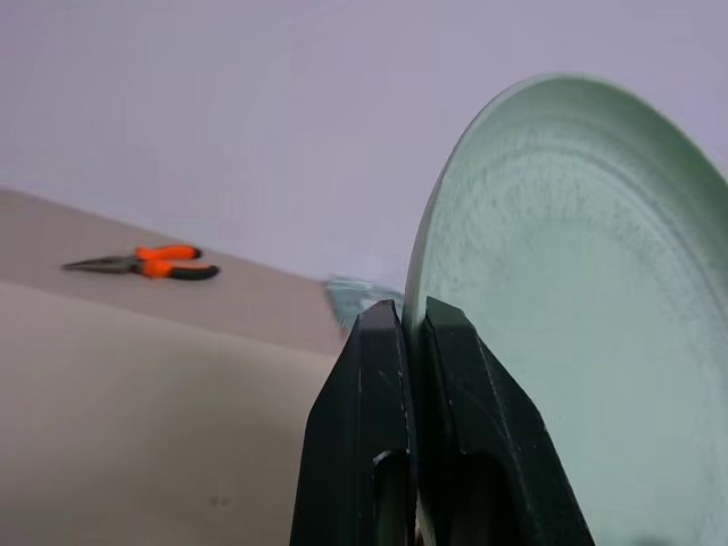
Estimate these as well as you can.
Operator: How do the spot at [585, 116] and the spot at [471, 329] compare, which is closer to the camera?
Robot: The spot at [471, 329]
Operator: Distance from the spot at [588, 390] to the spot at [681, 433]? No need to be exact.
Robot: About 55 mm
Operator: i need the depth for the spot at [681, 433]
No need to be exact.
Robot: About 165 mm
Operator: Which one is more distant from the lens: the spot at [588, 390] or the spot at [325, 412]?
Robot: The spot at [588, 390]
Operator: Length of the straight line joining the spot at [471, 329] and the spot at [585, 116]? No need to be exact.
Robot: About 119 mm
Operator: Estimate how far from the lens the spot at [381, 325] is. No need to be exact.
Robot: About 79 mm
